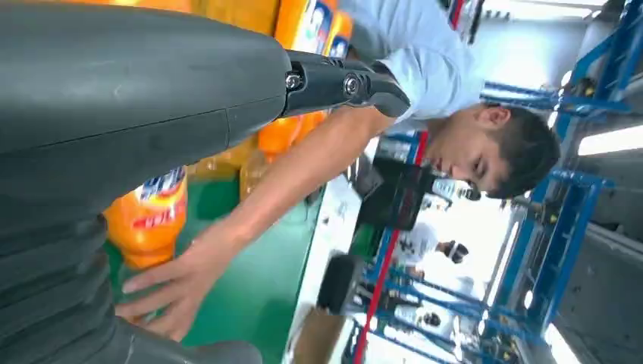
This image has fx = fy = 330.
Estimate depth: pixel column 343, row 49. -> roughly 0.568 metres
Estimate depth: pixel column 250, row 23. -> roughly 0.431 metres
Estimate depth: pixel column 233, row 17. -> roughly 0.405 metres
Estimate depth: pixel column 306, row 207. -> roughly 0.814 metres
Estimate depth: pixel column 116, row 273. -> roughly 0.361 metres
